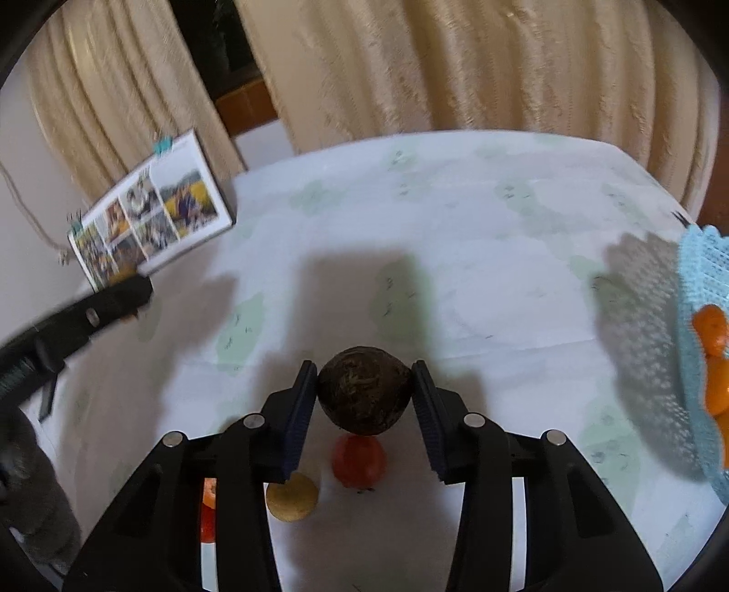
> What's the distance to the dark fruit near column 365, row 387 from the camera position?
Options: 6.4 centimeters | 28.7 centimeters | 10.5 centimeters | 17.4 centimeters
10.5 centimeters
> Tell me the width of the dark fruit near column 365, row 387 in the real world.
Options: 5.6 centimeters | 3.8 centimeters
3.8 centimeters
